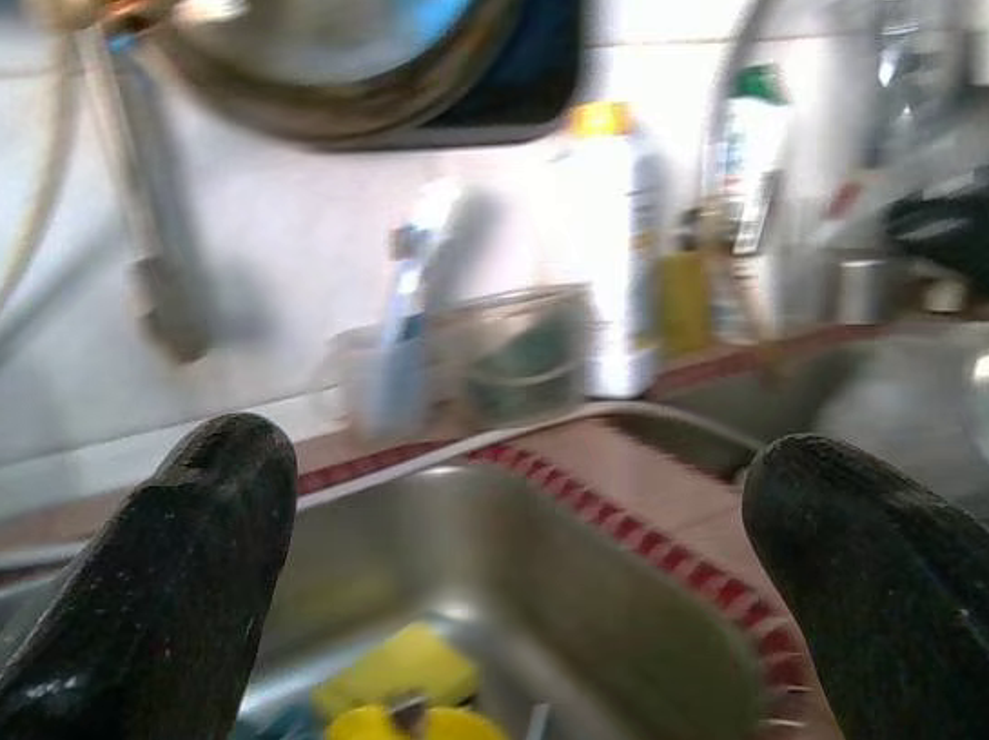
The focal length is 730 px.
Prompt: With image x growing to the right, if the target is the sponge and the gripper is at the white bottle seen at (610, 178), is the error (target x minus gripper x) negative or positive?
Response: Negative

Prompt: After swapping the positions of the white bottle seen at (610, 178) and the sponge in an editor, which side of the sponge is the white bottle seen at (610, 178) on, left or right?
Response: Left

